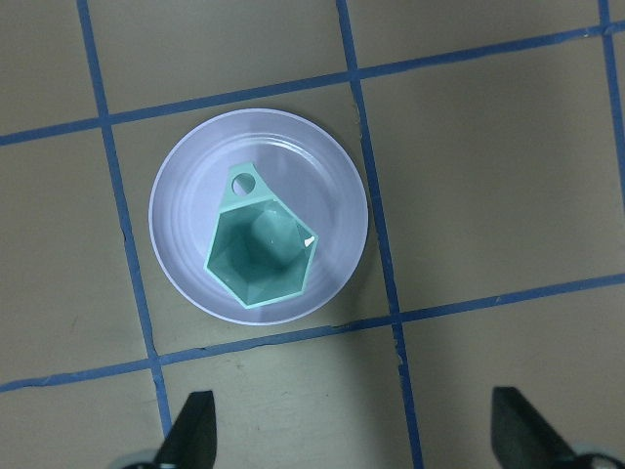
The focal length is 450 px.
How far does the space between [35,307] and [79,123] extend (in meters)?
0.184

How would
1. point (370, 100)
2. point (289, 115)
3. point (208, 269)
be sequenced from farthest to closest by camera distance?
point (370, 100) → point (289, 115) → point (208, 269)

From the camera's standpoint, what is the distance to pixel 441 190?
1.434ft

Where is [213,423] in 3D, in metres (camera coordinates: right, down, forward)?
(-0.033, 0.060, 0.146)

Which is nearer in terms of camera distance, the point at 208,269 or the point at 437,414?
the point at 208,269

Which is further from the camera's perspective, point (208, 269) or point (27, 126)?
point (27, 126)

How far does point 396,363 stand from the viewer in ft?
1.474

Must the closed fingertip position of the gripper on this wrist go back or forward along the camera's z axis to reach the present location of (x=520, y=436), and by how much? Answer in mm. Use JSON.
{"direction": "back", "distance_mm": 37}

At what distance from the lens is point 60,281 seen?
1.450ft

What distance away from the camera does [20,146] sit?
17.03 inches

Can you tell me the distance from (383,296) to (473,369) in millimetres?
117

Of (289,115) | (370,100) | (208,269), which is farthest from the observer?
(370,100)

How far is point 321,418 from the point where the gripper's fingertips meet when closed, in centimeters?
31.8

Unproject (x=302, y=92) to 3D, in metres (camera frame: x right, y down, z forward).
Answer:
(-0.012, -0.137, 0.430)

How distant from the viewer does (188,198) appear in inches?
16.89

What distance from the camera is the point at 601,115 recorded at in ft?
1.422

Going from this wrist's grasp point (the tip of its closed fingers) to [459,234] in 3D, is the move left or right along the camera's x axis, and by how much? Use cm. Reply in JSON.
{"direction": "right", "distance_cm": 12.8}

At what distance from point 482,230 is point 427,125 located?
11.5 centimetres

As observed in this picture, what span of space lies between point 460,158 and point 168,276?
0.974ft

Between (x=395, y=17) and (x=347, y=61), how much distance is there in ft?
0.199

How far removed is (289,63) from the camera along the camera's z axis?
428 millimetres

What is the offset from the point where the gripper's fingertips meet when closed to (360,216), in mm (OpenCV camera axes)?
(30, -76, 258)

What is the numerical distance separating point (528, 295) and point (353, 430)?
0.220 m

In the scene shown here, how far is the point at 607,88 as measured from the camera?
432 millimetres

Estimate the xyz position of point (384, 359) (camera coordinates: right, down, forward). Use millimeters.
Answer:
(69, 122, 449)

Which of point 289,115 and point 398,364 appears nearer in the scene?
point 289,115

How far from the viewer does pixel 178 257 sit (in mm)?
426
